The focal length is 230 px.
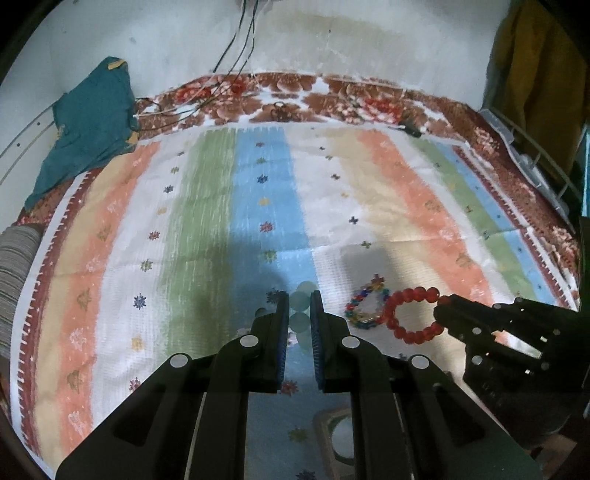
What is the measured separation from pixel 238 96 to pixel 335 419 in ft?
2.79

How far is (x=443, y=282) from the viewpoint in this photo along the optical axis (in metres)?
0.30

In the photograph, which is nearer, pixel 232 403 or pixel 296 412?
pixel 232 403

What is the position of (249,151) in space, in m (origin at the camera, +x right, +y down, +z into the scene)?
(-0.109, -0.201, 0.460)

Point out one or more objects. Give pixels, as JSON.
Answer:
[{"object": "red bead bracelet", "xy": [411, 313]}, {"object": "multicolour bead bracelet", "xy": [364, 307]}]

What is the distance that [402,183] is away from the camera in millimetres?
440

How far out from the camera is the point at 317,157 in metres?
0.47

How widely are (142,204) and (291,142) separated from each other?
1.159 ft

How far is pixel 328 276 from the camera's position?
0.30 meters

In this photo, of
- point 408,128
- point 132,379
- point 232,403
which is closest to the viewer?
point 232,403

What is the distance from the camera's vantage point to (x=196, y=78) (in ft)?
2.04

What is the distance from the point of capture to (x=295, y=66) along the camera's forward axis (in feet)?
2.17

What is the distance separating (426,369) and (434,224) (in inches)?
15.34

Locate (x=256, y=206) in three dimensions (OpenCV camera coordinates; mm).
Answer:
(-70, -62, 368)

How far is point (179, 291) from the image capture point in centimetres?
26.6

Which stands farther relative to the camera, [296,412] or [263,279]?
[263,279]

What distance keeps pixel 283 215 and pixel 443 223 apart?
1.021 ft

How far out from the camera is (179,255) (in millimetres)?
298
